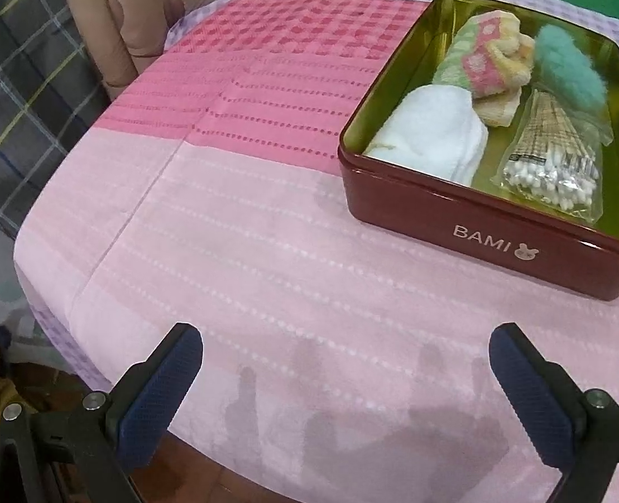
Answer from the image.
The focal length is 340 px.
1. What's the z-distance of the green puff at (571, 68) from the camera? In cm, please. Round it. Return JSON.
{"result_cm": 16}
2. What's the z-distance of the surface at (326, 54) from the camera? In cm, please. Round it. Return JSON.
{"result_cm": 27}
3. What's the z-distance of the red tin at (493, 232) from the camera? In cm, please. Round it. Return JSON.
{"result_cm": 14}
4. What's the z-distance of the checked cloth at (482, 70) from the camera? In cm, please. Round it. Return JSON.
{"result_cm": 17}
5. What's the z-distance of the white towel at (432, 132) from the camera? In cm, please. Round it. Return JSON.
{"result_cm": 16}
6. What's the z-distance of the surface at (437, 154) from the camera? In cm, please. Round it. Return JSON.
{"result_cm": 16}
